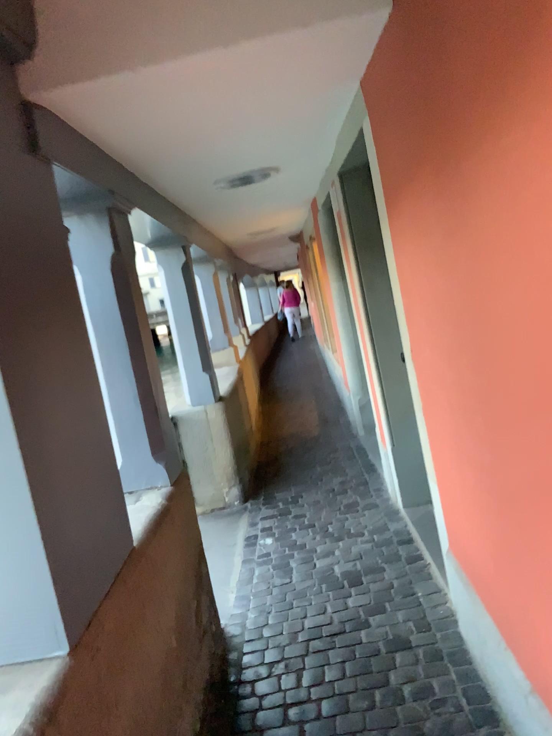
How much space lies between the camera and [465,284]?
138 cm

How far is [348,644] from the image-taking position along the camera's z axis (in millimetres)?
2395

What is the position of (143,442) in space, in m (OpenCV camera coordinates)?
(-0.52, 0.33, 2.44)

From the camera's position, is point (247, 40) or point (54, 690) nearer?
point (54, 690)

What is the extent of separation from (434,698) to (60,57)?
221 cm

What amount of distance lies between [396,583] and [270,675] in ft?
2.49

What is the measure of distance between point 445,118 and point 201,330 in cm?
317

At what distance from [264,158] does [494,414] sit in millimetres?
2002

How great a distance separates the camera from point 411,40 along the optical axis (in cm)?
142

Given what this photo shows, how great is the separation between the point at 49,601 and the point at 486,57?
1.34m

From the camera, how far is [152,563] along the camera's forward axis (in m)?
1.96

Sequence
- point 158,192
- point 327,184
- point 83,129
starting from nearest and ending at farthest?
point 83,129, point 158,192, point 327,184

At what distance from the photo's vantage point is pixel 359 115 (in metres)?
2.32

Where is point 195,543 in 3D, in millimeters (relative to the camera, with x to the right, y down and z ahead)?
(-340, 788, 2643)

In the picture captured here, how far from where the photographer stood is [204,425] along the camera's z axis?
14.0 ft

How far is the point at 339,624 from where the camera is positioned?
2549 mm

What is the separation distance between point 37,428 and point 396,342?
237 cm

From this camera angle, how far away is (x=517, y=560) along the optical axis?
4.61 ft

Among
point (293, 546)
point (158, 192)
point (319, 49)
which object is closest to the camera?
point (319, 49)

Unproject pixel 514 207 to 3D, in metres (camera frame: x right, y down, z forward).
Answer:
(0.39, -0.25, 1.00)

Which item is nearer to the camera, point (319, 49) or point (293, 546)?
point (319, 49)

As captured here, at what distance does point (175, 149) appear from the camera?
2398 millimetres

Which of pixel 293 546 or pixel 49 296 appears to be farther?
pixel 293 546
